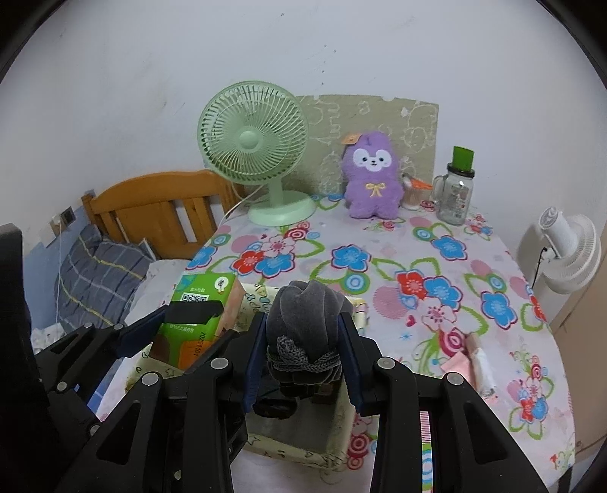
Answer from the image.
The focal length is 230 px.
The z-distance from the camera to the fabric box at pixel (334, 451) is 4.5 inches.
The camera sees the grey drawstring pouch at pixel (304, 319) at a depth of 4.1 inches.
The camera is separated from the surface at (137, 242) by 35.4 inches.
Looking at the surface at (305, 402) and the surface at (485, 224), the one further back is the surface at (485, 224).
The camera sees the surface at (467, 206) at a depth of 17.4 inches.
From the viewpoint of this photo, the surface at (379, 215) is 20.5 inches away.
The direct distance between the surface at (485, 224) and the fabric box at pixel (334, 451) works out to 25.0 inches.
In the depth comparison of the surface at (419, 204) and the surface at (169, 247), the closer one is the surface at (419, 204).
